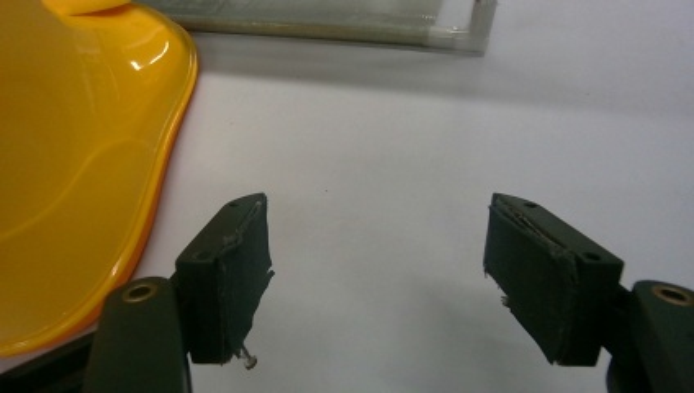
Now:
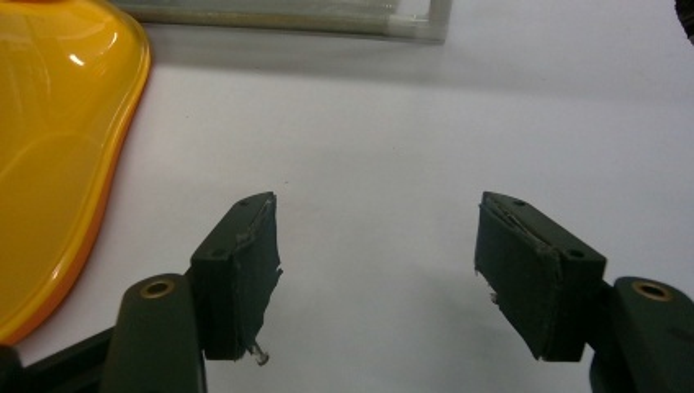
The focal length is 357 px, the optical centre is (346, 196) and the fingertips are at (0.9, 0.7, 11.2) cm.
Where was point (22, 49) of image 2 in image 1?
[94, 60]
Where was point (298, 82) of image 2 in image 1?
[338, 92]
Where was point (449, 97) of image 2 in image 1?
[487, 110]
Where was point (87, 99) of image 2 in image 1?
[141, 105]
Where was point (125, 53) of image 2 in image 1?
[175, 61]
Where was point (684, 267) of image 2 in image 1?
out of view
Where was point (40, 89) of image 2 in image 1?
[108, 96]
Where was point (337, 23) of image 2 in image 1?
[378, 34]
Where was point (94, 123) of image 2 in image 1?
[148, 129]
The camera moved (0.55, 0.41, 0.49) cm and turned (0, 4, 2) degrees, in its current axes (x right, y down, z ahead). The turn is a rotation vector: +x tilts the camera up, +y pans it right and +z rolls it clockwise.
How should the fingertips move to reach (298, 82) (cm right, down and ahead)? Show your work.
Same point in image 1: (338, 92)
Lens distortion: small
Corrected for the turn = (338, 92) rotated by (0, -4, -2) degrees = (309, 92)
Parallax in x = 309 − 298 = 11 px
Pixels from centre = 309 − 346 = -37 px
Depth = (focal length × move right − pixels from centre × move ahead) ÷ parallax = (357 × 0.55 − (-37) × 0.49) ÷ 11 = (196.35 − (-18.13)) ÷ 11 = 214.48 ÷ 11 = 19.5 cm
Right of the camera = (x − centre x) × depth ÷ focal length = (298 − 346) × 19.5 ÷ 357 = -2.6 cm
Down from the camera = (y − centre y) × depth ÷ focal length = (82 − 196) × 19.5 ÷ 357 = -6.2 cm
Offset = (right, down, depth) − fingertips = (-2.6, -6.2, 19.5) − (0.9, 0.7, 11.2) = (-3.5, -6.9, 8.3) cm
If I closed now, would that point be between the fingertips? no
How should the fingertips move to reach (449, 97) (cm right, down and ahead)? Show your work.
Same point in image 1: (487, 110)
Lens distortion: small
Corrected for the turn = (487, 110) rotated by (0, -4, -2) degrees = (456, 108)
Parallax in y = 108 − 97 = 11 px
Pixels from centre = 108 − 196 = -88 px
Depth = (focal length × move down − pixels from centre × move ahead) ÷ parallax = (357 × 0.41 − (-88) × 0.49) ÷ 11 = (146.37 − (-43.12)) ÷ 11 = 189.49 ÷ 11 = 17.2 cm
Right of the camera = (x − centre x) × depth ÷ focal length = (449 − 346) × 17.2 ÷ 357 = 5.0 cm
Down from the camera = (y − centre y) × depth ÷ focal length = (97 − 196) × 17.2 ÷ 357 = -4.8 cm
Offset = (right, down, depth) − fingertips = (5.0, -4.8, 17.2) − (0.9, 0.7, 11.2) = (4.1, -5.5, 6.0) cm
If I closed now, would that point be between the fingertips? no
